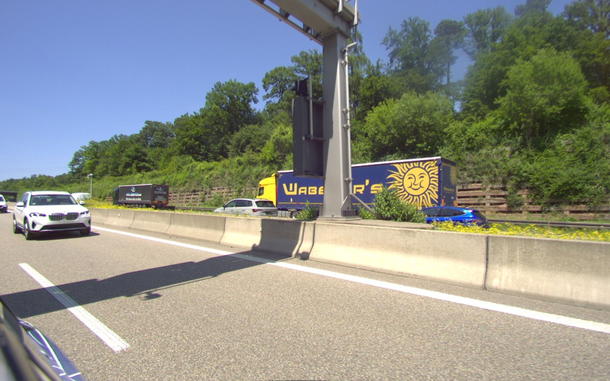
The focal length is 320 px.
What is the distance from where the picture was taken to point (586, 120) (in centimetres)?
2297

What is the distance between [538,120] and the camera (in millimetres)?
24539

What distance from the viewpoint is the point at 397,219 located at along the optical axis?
7736 mm

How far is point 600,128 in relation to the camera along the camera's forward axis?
2229cm

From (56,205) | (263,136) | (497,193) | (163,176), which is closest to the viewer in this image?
(56,205)

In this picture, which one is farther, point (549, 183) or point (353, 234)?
point (549, 183)

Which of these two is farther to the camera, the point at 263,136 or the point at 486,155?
the point at 263,136

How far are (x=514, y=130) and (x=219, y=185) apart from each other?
39.3 m

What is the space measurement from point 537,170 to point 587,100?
5.58m

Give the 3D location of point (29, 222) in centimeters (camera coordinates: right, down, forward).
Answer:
(-1003, 117, 1175)

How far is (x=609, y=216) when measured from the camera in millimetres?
20385

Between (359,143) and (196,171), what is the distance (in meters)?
29.1

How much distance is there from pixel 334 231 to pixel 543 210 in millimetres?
23016

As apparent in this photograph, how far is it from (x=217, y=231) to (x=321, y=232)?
4.05m

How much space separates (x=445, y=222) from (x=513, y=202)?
850 inches

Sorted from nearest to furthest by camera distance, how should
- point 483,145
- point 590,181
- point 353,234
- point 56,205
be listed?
point 353,234 → point 56,205 → point 590,181 → point 483,145

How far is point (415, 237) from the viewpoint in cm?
570

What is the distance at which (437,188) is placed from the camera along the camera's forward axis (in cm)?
1767

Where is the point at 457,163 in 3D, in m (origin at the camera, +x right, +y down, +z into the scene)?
(8.39, -1.36, 16.90)

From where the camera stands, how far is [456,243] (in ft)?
17.2

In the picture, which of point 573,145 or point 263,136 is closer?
point 573,145

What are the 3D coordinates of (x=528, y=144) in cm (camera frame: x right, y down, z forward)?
(1745, -332, 2419)

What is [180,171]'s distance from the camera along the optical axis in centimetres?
6170
